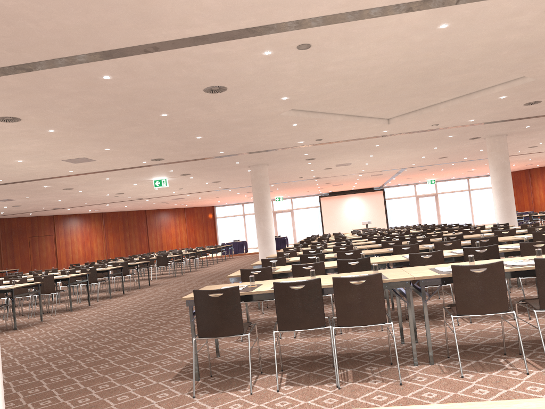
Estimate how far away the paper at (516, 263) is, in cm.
467.2
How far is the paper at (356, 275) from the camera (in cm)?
488.5
